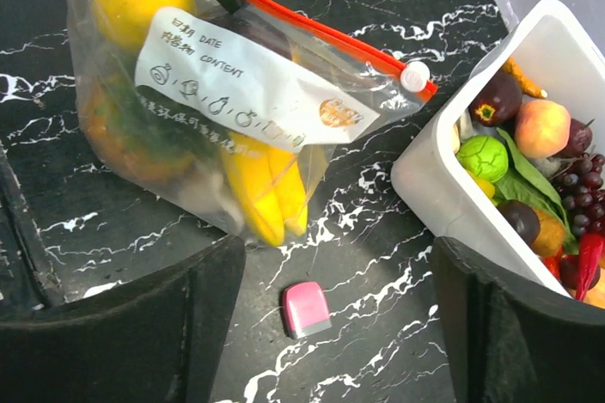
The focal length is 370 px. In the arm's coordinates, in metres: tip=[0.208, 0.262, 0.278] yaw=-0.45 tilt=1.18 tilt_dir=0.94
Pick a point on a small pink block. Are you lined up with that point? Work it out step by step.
Small pink block: at (304, 308)
Going straight down, the gripper lands at: (241, 278)
Error right in the image ~ 0.061 m
Error up in the image ~ -0.030 m
Image right, in the arm's axes = (cos(yaw), sin(yaw)) = (cos(-0.45), sin(-0.45)) = (0.900, -0.435)
Image up, in the arm's axes = (-sin(yaw), cos(yaw)) = (0.435, 0.900)
Move = error right * image right + error up * image up = 0.061 * (0.900, -0.435) + (-0.030) * (0.435, 0.900) = (0.042, -0.054) m
Target = tip + move = (0.208, 0.262) + (0.042, -0.054) = (0.250, 0.208) m
Distance to move = sqrt(0.042**2 + (-0.054)**2) = 0.068 m
Lined up (within 0.02 m)? 0.068 >= 0.02, so no
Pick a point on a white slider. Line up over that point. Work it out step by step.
White slider: at (414, 75)
Going straight down, the gripper lands at: (241, 278)
Error right in the image ~ 0.058 m
Error up in the image ~ 0.107 m
Image right, in the arm's axes = (cos(yaw), sin(yaw)) = (cos(-0.45), sin(-0.45)) = (0.900, -0.435)
Image up, in the arm's axes = (-sin(yaw), cos(yaw)) = (0.435, 0.900)
Move = error right * image right + error up * image up = 0.058 * (0.900, -0.435) + 0.107 * (0.435, 0.900) = (0.099, 0.071) m
Target = tip + move = (0.208, 0.262) + (0.099, 0.071) = (0.307, 0.333) m
Distance to move = sqrt(0.099**2 + 0.071**2) = 0.122 m
Lined up to begin with (within 0.02 m)? 0.122 >= 0.02, so no
